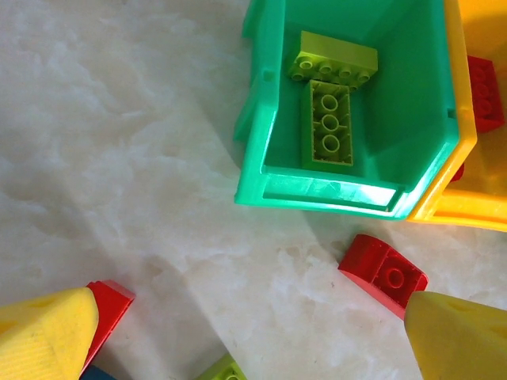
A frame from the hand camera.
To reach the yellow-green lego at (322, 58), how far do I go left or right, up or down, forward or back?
0.053 m right, 0.060 m up, 0.179 m forward
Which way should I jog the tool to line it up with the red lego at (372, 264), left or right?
Right
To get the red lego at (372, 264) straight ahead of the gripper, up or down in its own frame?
Down
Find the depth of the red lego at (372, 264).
About 0.212 m
